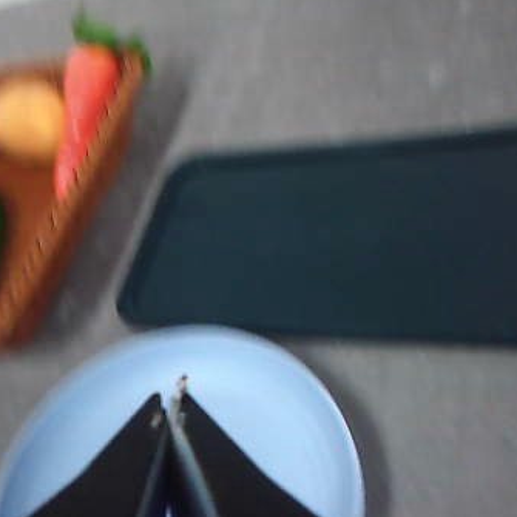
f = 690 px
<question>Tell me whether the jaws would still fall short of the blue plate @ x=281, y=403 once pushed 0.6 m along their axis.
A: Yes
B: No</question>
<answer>B: No</answer>
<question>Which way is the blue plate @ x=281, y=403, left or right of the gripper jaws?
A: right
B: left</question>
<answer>A: right</answer>
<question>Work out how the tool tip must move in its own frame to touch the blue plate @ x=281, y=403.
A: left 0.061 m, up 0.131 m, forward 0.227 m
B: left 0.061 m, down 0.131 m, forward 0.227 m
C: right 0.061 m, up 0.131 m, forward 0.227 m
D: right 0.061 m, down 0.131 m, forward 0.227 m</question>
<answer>D: right 0.061 m, down 0.131 m, forward 0.227 m</answer>
